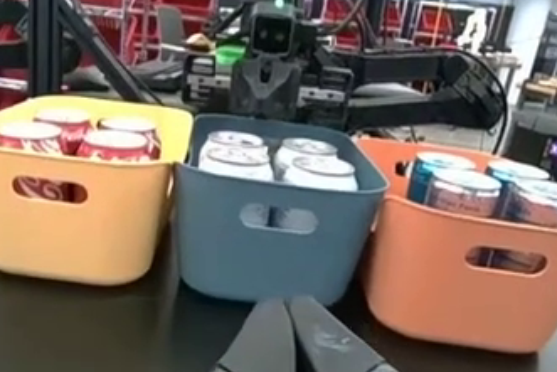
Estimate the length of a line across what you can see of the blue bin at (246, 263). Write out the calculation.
True size ≈ 16.0 cm
Edge pixels: (175, 200), (370, 225)
Apparent size = √((370 - 175)² + (225 - 200)²) = 197 px
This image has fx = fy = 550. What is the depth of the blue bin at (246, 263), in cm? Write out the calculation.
Distance from the camera = focal length · true size / apparent size = 550 · 16.0 / 197 = 44.7 cm
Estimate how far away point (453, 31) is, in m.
5.029
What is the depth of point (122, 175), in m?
0.429
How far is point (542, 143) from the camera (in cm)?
465.0
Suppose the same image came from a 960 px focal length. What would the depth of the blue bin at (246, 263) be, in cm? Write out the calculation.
Distance from the camera = focal length · true size / apparent size = 960 · 16.0 / 197 = 78.0 cm
